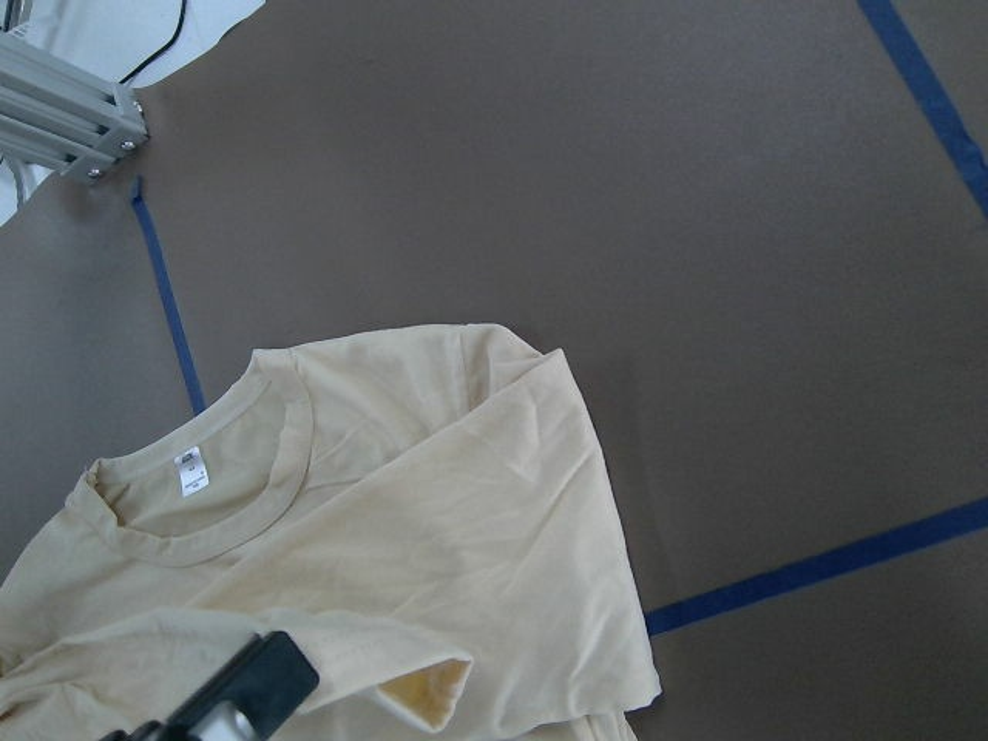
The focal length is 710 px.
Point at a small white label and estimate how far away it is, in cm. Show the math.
Position in the image: (190, 463)
Endpoints: (184, 453), (197, 491)
Apparent size = √((197 - 184)² + (491 - 453)²) = 40 px
True size ≈ 2.5 cm
Distance = focal length · true size / apparent size = 710 · 2.5 / 40 = 44.4 cm
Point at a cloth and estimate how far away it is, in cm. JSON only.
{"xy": [403, 510], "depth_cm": 35.1}
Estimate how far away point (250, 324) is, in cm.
41.8
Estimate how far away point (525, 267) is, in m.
0.35
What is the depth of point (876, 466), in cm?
27.6
